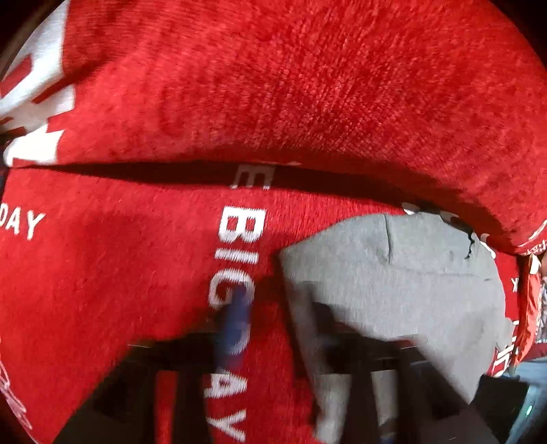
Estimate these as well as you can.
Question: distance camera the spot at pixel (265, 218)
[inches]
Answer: 6.7 inches or so.

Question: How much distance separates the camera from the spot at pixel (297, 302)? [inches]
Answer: It's 5.5 inches away.

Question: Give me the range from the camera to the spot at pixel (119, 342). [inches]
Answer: Close to 4.7 inches.

